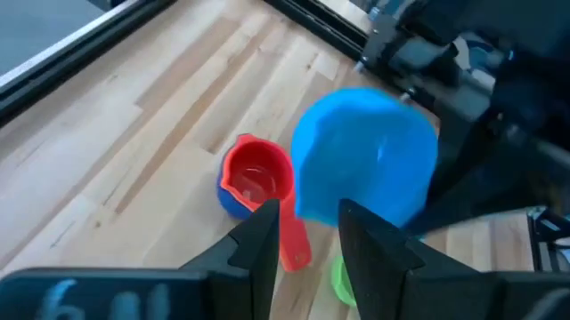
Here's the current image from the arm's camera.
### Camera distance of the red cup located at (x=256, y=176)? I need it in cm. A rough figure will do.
about 34 centimeters

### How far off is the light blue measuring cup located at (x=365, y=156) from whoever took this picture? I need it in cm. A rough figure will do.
about 14 centimeters

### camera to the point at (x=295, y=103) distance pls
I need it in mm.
about 447 millimeters

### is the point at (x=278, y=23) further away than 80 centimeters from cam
nope

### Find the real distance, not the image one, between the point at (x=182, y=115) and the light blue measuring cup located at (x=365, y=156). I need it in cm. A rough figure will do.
about 28 centimeters

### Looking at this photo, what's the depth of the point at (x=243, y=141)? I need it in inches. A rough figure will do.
about 12 inches

